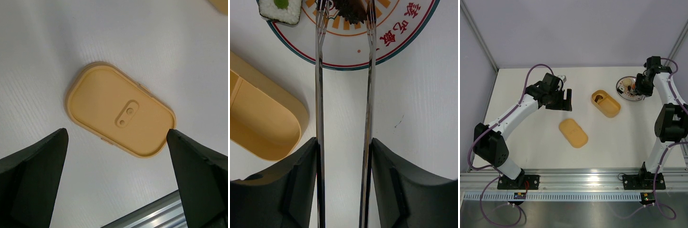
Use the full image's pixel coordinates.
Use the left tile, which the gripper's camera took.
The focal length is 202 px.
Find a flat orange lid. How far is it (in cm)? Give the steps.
Position in the image: (119, 109)
Edge pixels: (102, 139), (137, 82)
Span in pixels = sqrt((137 - 102)^2 + (139 - 82)^2) = 67 px
Real span: about 10.2 cm
Depth = focal length * real span / span in pixels = 202 * 10.2 / 67 = 30.8 cm
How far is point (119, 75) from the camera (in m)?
0.289
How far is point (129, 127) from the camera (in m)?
0.319
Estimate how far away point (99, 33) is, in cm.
27.3
